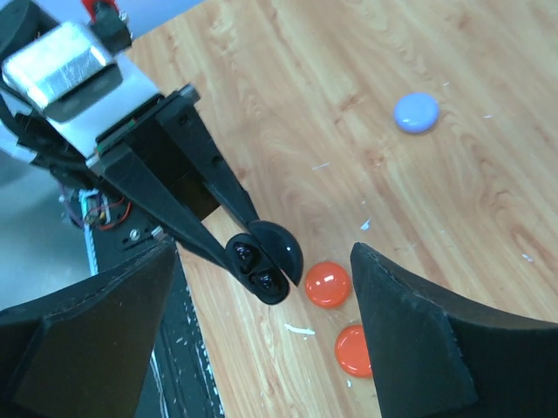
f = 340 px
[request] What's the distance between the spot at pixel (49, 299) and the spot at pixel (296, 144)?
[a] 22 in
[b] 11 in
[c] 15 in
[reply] [c] 15 in
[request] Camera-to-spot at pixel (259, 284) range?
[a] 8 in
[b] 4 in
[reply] [a] 8 in
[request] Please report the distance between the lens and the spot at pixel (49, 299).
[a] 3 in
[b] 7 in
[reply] [a] 3 in
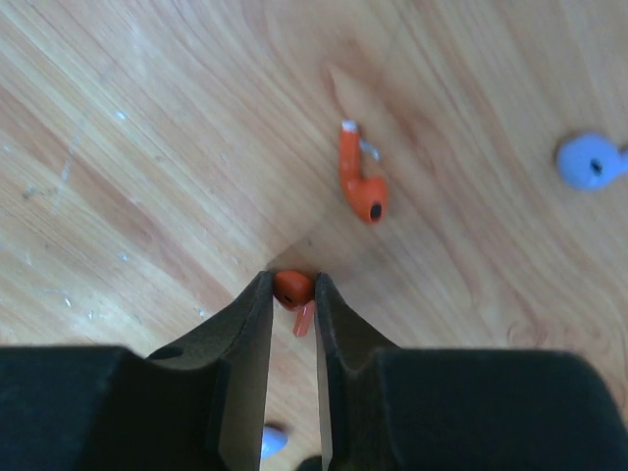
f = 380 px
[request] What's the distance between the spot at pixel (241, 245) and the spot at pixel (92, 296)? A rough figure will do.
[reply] 3 in
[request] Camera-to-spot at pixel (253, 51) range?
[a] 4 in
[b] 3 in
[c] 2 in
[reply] [a] 4 in
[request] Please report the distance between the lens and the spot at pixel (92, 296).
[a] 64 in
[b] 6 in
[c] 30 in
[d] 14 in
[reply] [b] 6 in
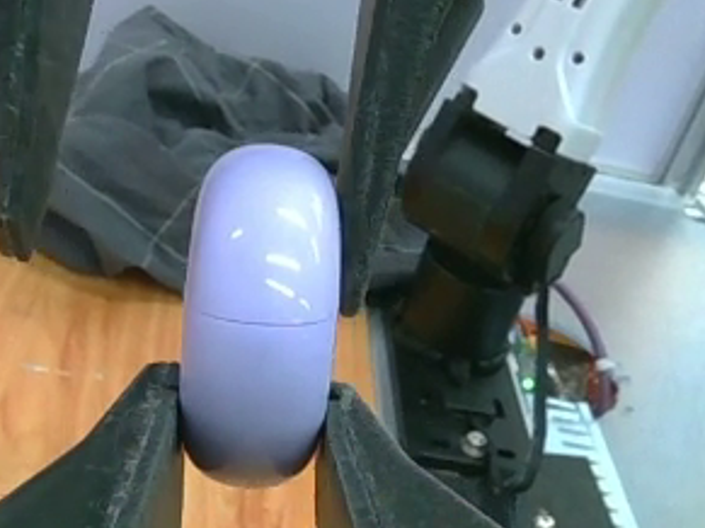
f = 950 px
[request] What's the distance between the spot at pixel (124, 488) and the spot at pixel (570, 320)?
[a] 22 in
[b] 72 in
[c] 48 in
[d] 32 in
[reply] [a] 22 in
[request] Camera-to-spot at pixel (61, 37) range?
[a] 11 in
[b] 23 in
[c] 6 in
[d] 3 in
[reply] [c] 6 in
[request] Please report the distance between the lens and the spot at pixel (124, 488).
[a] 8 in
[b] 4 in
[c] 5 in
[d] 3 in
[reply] [b] 4 in
